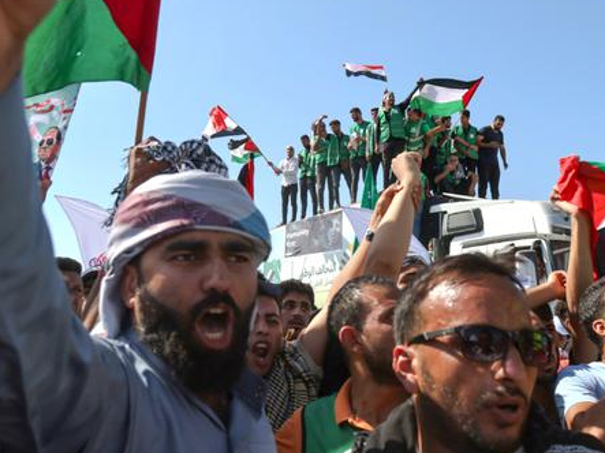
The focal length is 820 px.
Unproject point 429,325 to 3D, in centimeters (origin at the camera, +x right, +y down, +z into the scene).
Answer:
(38, 29, 246)

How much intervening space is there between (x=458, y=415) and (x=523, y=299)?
403mm

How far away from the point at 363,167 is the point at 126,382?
44.9 ft

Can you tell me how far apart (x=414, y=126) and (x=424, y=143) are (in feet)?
1.28

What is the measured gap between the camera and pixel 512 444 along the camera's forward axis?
7.41 feet

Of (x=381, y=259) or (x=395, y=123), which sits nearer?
(x=381, y=259)

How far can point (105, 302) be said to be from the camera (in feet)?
7.30

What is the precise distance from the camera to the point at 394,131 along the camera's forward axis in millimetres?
14470

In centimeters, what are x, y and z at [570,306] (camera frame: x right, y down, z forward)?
(151, 45, 465)

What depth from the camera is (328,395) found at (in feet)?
12.4

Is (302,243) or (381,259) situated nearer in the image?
(381,259)

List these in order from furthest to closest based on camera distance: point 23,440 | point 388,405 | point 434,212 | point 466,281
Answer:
1. point 434,212
2. point 388,405
3. point 466,281
4. point 23,440

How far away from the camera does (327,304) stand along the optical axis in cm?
386

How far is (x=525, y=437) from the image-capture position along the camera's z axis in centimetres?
230

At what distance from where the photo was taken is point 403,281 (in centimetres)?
502

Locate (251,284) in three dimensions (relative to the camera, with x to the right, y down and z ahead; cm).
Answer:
(-13, 15, 220)

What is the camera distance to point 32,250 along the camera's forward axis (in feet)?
4.58

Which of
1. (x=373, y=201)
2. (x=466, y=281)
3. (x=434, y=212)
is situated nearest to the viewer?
(x=466, y=281)

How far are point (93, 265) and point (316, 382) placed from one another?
9.33 ft

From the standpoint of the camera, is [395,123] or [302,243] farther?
[395,123]

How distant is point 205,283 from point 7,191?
2.71ft

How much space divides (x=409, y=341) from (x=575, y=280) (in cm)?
229

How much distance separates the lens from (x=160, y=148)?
9.77 ft
